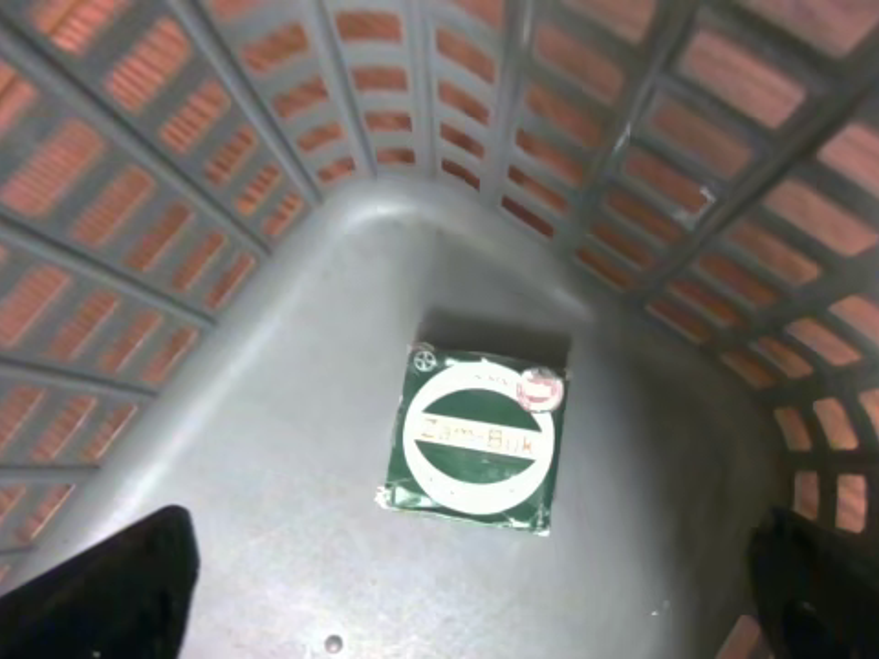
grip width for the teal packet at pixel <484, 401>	2.4 inches
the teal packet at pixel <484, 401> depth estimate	8.8 inches
